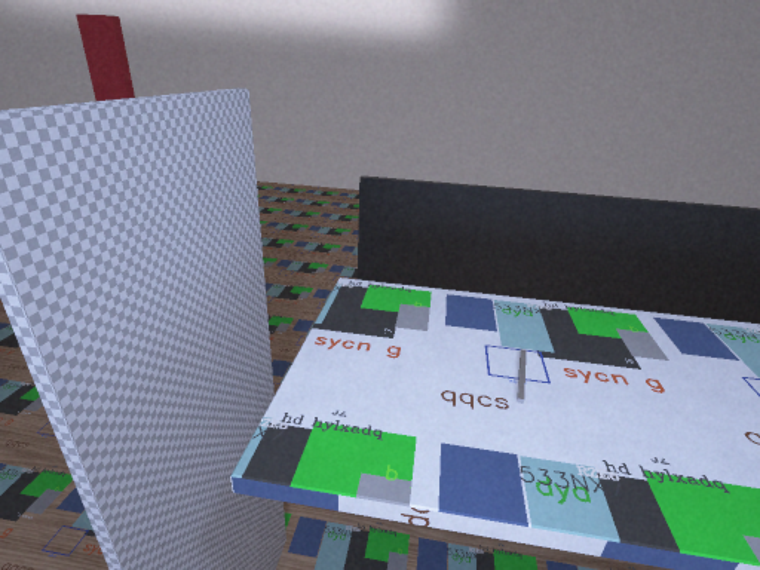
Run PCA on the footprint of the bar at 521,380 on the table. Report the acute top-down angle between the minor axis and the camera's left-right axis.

17°.

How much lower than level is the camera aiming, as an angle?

27°.

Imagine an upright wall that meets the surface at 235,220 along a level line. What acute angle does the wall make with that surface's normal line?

90°.

